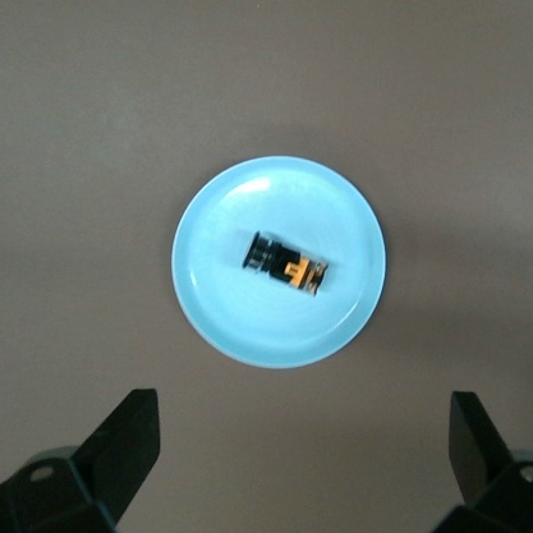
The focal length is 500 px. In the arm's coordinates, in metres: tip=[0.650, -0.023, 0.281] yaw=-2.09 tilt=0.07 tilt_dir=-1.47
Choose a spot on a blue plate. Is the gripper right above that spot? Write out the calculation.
Blue plate: pixel (263, 322)
Going straight down, the gripper lands at: (305, 291)
Gap right in the picture ≈ -0.039 m
Gap up in the picture ≈ -0.031 m
Picture right, in the arm's axes = (cos(yaw), sin(yaw)) = (cos(-2.09), sin(-2.09)) = (-0.496, -0.868)
Picture up, in the arm's axes = (-sin(yaw), cos(yaw)) = (0.868, -0.496)
Move = gap right * picture right + gap up * picture up = -0.039 * (-0.496, -0.868) + (-0.031) * (0.868, -0.496) = (-0.008, 0.049) m
Goal = tip + move = (0.650, -0.023) + (-0.008, 0.049) = (0.642, 0.026) m
Distance to move = sqrt((-0.008)^2 + 0.049^2) = 0.050 m
Lined up (within 0.02 m)? 0.050 >= 0.02, so no
